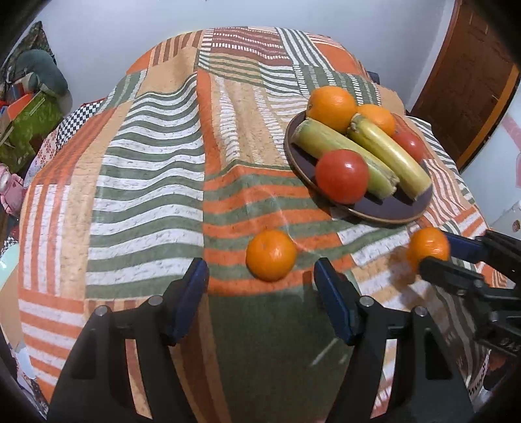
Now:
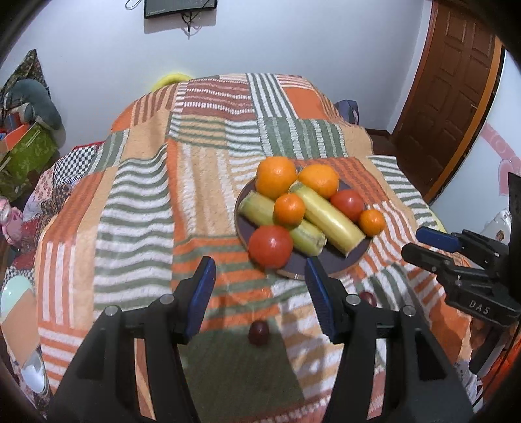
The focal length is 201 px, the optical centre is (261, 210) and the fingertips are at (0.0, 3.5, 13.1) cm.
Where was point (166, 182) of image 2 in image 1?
[196, 110]
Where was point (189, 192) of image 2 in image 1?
[227, 116]
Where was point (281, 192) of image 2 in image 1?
[343, 121]
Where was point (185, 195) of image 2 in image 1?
[223, 119]
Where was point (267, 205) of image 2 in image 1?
[330, 131]
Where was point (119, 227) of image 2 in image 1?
[130, 160]
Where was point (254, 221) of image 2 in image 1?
[312, 151]
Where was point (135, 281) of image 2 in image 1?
[148, 225]
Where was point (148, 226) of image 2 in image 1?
[170, 158]
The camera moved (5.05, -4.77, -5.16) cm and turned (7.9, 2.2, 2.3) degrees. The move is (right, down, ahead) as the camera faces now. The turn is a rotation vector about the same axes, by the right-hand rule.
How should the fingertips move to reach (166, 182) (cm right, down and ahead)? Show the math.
In image 1: (196, 110)
Lens distortion: too large to triangulate
Depth by eye ~ 28.1 cm
Right of the camera ~ -14.4 cm
Down from the camera ~ -4.2 cm
From the fingertips = (right, down, depth) - fingertips = (-14.4, -4.2, 28.1) - (0.0, 3.5, 13.1) = (-14.4, -7.7, 15.0) cm
Between the fingers? no
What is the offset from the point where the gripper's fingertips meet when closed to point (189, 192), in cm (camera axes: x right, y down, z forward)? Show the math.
In image 1: (227, 116)
Lens distortion: too large to triangulate
Depth by eye ~ 25.9 cm
Right of the camera ~ -9.8 cm
Down from the camera ~ -2.4 cm
From the fingertips = (right, down, depth) - fingertips = (-9.8, -2.4, 25.9) - (0.0, 3.5, 13.1) = (-9.8, -5.9, 12.8) cm
Between the fingers? no
